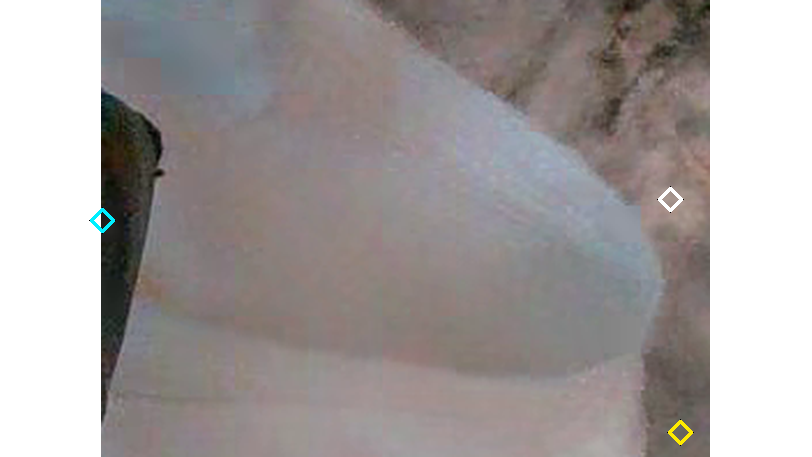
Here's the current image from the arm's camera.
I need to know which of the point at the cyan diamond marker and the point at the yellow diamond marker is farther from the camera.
The point at the yellow diamond marker

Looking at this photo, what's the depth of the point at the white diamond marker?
About 95.4 cm

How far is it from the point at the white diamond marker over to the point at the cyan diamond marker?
About 91.7 cm

